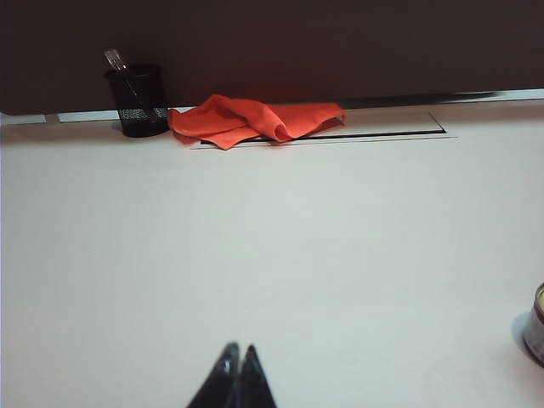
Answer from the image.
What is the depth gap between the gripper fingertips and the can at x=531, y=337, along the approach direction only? Moving straight along its axis, the tool tip reaches the level of the can at x=531, y=337 after 116 mm.
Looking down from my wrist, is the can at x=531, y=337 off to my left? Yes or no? No.
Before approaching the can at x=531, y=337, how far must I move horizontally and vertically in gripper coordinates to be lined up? To line the gripper up with the can at x=531, y=337 in its own frame, it should move 173 mm to the right and 120 mm down.
